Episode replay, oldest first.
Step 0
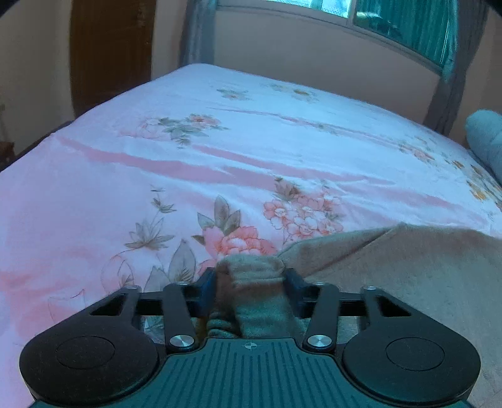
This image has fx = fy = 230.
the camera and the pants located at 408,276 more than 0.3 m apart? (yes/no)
no
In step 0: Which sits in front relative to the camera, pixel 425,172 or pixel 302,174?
pixel 302,174
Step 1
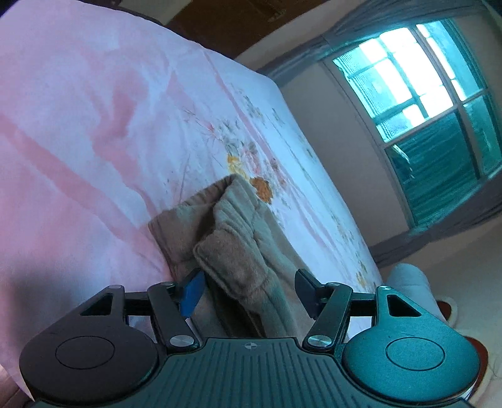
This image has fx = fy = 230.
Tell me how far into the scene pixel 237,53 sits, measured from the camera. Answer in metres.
1.504 m
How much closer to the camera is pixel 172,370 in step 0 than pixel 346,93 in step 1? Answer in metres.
1.392 m
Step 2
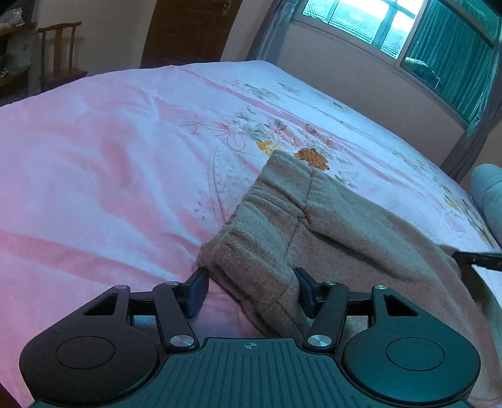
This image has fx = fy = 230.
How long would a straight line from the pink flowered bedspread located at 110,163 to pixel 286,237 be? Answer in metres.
0.157 m
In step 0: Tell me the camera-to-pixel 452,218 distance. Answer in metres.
0.252 m
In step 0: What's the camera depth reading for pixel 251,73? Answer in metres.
1.208 m
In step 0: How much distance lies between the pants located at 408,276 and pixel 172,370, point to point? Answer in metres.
0.183 m
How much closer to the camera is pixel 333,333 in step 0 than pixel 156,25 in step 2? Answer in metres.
1.350 m
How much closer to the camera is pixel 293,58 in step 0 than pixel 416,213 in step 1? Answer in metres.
0.592 m
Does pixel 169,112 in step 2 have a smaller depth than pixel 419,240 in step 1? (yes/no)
yes
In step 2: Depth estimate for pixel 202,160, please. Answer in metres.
0.225 m
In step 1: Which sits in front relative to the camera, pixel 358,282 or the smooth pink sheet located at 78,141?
the smooth pink sheet located at 78,141
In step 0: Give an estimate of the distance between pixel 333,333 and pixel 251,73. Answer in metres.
1.450 m
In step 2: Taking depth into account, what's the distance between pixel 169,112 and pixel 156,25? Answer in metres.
2.044 m
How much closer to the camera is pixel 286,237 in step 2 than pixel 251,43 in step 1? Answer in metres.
1.296 m
